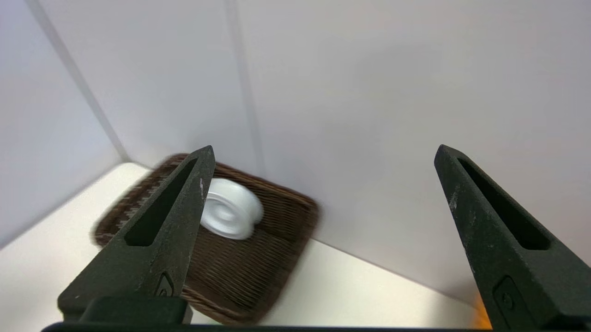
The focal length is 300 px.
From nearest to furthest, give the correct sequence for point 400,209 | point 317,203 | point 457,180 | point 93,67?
point 457,180 → point 400,209 → point 317,203 → point 93,67

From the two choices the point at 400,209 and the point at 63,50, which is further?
the point at 63,50

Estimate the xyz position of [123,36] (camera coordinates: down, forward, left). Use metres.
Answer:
(-0.186, 0.419, 0.246)

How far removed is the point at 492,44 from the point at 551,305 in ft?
0.723

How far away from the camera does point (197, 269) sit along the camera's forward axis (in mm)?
474

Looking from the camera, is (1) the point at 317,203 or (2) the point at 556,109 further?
(1) the point at 317,203

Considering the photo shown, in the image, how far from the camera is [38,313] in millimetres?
442

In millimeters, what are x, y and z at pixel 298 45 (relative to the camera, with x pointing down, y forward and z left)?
(-122, 298, 0)

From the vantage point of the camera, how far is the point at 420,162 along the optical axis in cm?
31.6

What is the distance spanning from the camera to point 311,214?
0.421 meters

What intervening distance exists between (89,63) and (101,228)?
0.942 feet

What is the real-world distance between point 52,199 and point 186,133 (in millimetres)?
337

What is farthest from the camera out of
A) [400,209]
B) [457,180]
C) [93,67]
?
[93,67]

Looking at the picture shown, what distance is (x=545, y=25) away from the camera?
7.90 inches

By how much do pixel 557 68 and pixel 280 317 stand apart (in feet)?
1.343

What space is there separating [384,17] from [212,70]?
222mm

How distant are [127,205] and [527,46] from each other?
0.518 metres

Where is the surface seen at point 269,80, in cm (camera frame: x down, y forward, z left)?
(-10.1, 34.3, 3.2)

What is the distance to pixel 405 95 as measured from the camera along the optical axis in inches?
10.94

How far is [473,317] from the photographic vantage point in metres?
0.412

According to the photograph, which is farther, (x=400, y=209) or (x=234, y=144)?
(x=234, y=144)

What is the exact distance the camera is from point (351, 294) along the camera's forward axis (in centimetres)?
44.4

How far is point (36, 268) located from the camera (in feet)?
1.639
